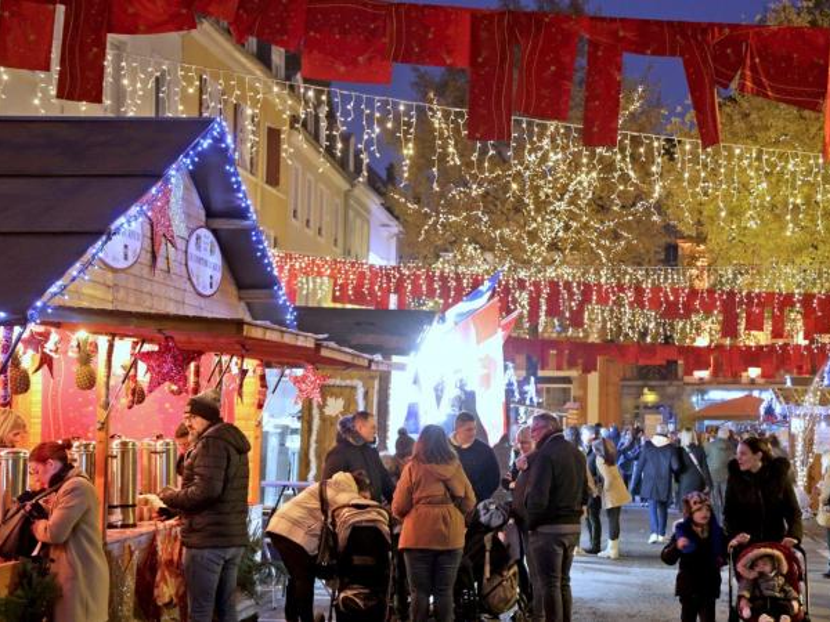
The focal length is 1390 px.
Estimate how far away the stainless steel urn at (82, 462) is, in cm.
1051.6
